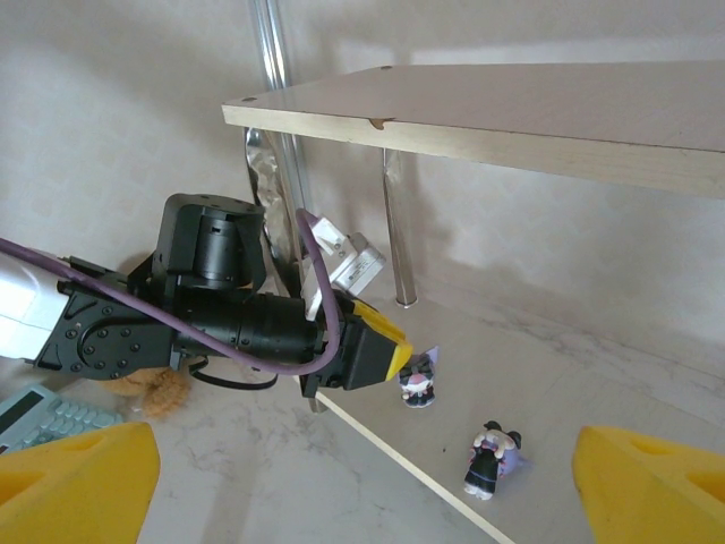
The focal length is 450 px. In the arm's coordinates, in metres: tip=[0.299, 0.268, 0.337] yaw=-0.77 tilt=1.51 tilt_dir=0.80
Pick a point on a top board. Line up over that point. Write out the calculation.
Top board: pixel (632, 124)
Spot straight below the gripper: below the image
Error right in the image ≈ 0.111 m
Error up in the image ≈ 0.120 m
Image right, in the arm's axes = (cos(yaw), sin(yaw)) = (cos(-0.77), sin(-0.77)) = (0.718, -0.696)
Image up, in the arm's axes = (-sin(yaw), cos(yaw)) = (0.696, 0.718)
Move = error right × image right + error up × image up = 0.111 × (0.718, -0.696) + 0.120 × (0.696, 0.718) = (0.163, 0.009) m
Target = tip + move = (0.299, 0.268) + (0.163, 0.009) = (0.462, 0.277) m
Length of the move = √(0.163² + 0.009²) = 0.163 m
Already lined up (within 0.02 m)? 0.163 ≥ 0.02, so no
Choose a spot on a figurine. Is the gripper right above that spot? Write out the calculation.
Figurine: pixel (494, 459)
Spot straight below the gripper: below the image
Error right in the image ≈ 0.075 m
Error up in the image ≈ 0.168 m
Image right, in the arm's axes = (cos(yaw), sin(yaw)) = (cos(-0.77), sin(-0.77)) = (0.718, -0.696)
Image up, in the arm's axes = (-sin(yaw), cos(yaw)) = (0.696, 0.718)
Move = error right × image right + error up × image up = 0.075 × (0.718, -0.696) + 0.168 × (0.696, 0.718) = (0.171, 0.068) m
Target = tip + move = (0.299, 0.268) + (0.171, 0.068) = (0.470, 0.336) m
Length of the move = √(0.171² + 0.068²) = 0.184 m
Lined up (within 0.02 m)? 0.184 ≥ 0.02, so no
